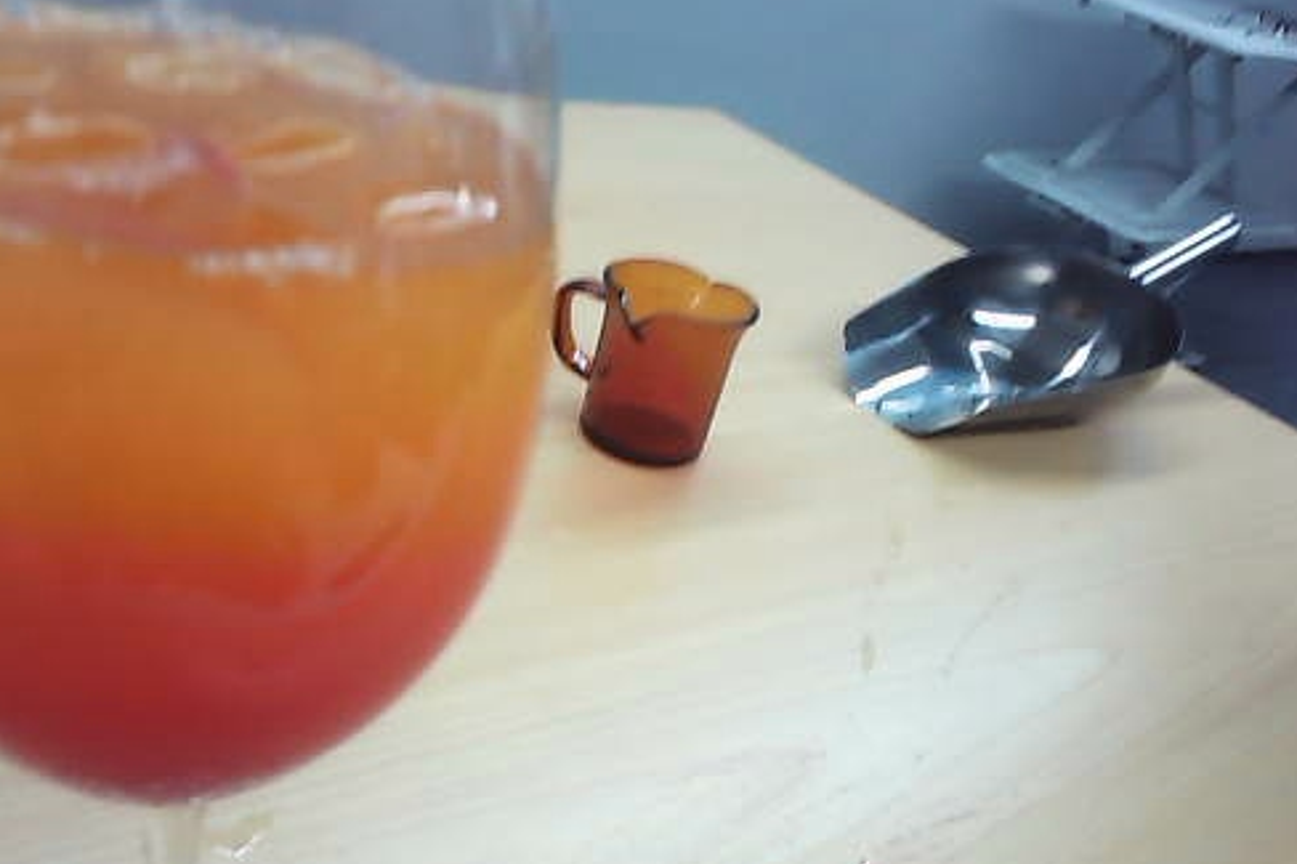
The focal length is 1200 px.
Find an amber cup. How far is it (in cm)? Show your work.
Pixel: (652, 360)
Edges: (597, 447), (676, 261)
Size in pixels = sqrt((676 - 597)^2 + (447 - 261)^2) = 202 px
Real size: about 7.9 cm
Depth = focal length * real size / size in pixels = 1200 * 7.9 / 202 = 46.9 cm
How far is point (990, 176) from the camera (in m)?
3.071
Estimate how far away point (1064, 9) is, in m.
2.849
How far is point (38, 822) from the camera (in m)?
0.260
